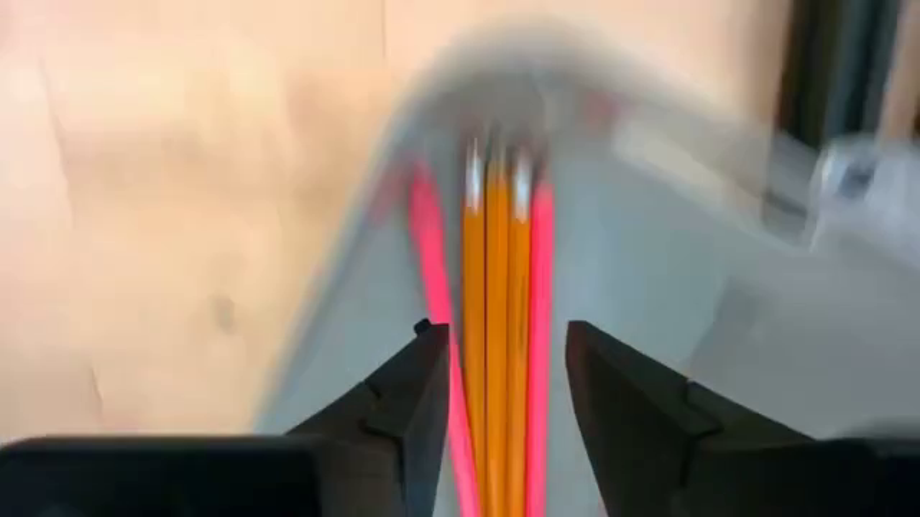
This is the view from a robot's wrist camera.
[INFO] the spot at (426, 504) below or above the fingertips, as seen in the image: below
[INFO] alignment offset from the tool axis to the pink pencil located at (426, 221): 2.3 centimetres left and 1.3 centimetres up
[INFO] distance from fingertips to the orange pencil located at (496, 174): 6.6 centimetres
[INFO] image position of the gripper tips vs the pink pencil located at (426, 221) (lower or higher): lower
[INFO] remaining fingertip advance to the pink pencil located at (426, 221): 5.4 centimetres
